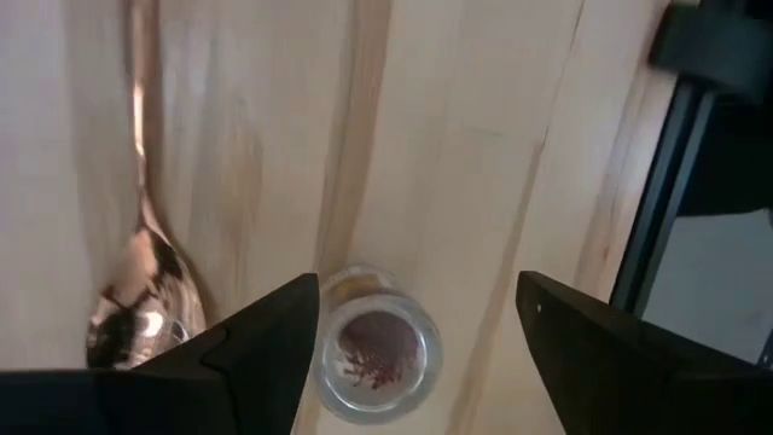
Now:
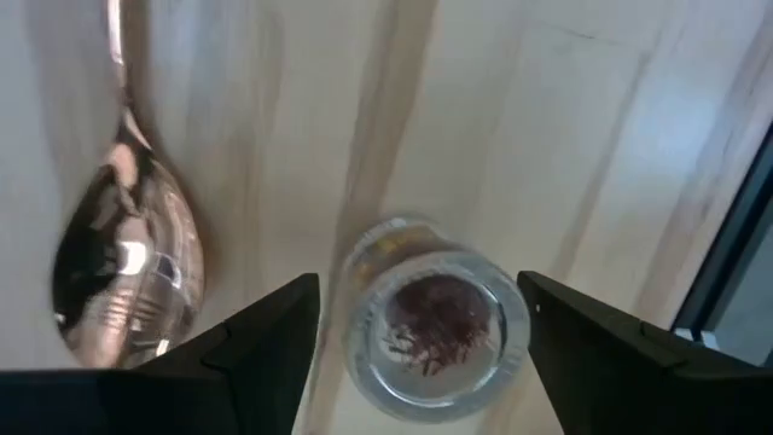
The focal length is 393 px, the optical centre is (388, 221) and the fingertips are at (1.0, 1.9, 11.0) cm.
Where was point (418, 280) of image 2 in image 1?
[363, 315]
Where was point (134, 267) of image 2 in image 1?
[152, 331]
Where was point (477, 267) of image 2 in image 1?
[410, 308]
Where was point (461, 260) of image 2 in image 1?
[398, 302]
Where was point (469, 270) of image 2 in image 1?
[403, 309]
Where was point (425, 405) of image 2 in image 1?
[371, 410]
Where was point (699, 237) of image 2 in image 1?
[604, 278]
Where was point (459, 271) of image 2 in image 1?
[395, 310]
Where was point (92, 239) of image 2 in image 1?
[117, 311]
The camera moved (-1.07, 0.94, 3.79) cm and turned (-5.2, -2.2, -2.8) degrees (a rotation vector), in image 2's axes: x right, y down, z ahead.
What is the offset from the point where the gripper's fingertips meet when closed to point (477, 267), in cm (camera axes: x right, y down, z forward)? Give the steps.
Same point in image 1: (410, 308)
Lens distortion: small
With the camera's turn undone = (410, 308) rotated by (5.2, 2.2, 2.8) degrees = (421, 273)
Parallax in x = 421 − 477 = -56 px
Pixels from centre = 421 − 388 = 33 px
Depth = (focal length × move right − pixels from centre × move ahead) ÷ parallax = (393 × (-1.07) − 33 × 3.79) ÷ (-56) = (-420.51 − 125.07) ÷ (-56) = -545.58 ÷ (-56) = 9.7 cm
Right of the camera = (x − centre x) × depth ÷ focal length = (477 − 388) × 9.7 ÷ 393 = 2.2 cm
Down from the camera = (y − centre y) × depth ÷ focal length = (267 − 221) × 9.7 ÷ 393 = 1.1 cm
From the fingertips = (right, down, depth) − fingertips = (2.2, 1.1, 9.7) − (1.0, 1.9, 11.0) = (1.2, -0.8, -1.3) cm
Is that point where the fingertips would close? maybe
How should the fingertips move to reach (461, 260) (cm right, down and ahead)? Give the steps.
Same point in image 1: (398, 302)
Lens distortion: small
With the camera's turn undone = (398, 302) rotated by (5.2, 2.2, 2.8) degrees = (410, 266)
Parallax in x = 410 − 461 = -51 px
Pixels from centre = 410 − 388 = 22 px
Depth = (focal length × move right − pixels from centre × move ahead) ÷ parallax = (393 × (-1.07) − 22 × 3.79) ÷ (-51) = (-420.51 − 83.38) ÷ (-51) = -503.89 ÷ (-51) = 9.9 cm
Right of the camera = (x − centre x) × depth ÷ focal length = (461 − 388) × 9.9 ÷ 393 = 1.8 cm
Down from the camera = (y − centre y) × depth ÷ focal length = (260 − 221) × 9.9 ÷ 393 = 1.0 cm
From the fingertips = (right, down, depth) − fingertips = (1.8, 1.0, 9.9) − (1.0, 1.9, 11.0) = (0.8, -0.9, -1.1) cm
Is that point where the fingertips would close? maybe
